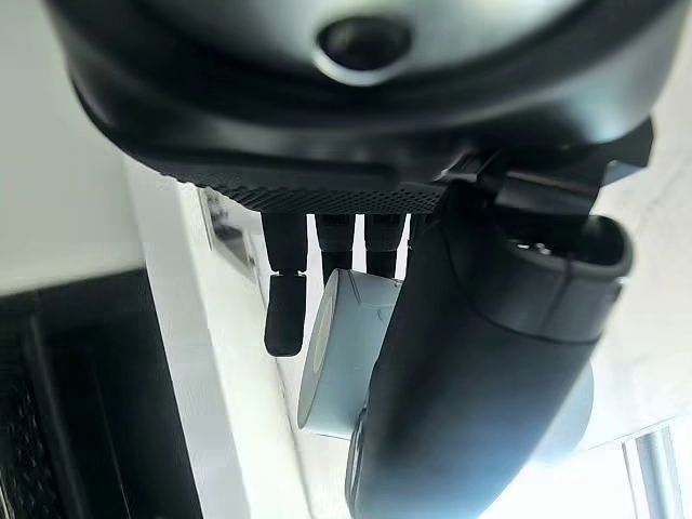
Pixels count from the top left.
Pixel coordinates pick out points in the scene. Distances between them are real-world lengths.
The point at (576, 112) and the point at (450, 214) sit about 0.025 m from each other.
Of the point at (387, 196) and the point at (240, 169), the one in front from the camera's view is the point at (240, 169).
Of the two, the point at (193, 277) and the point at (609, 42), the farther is the point at (193, 277).
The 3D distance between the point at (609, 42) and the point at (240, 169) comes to 0.061 m.
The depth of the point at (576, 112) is 0.051 m.
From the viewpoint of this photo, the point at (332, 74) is 0.050 m away.
